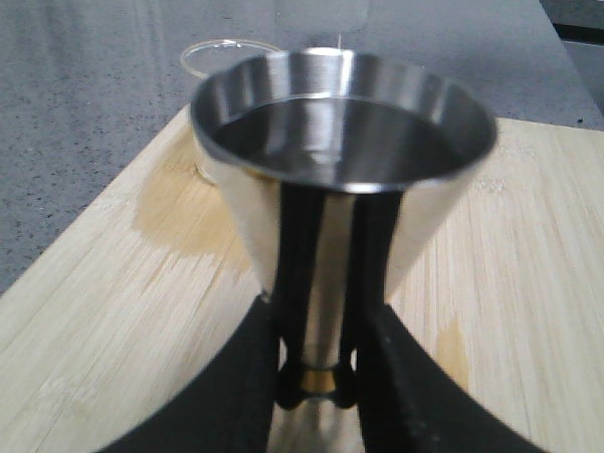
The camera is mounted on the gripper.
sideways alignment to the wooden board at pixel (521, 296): Right: 83 millimetres.
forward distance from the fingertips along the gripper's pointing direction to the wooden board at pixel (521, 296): 79 millimetres.
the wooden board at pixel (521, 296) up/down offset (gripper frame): Down: 41 millimetres.
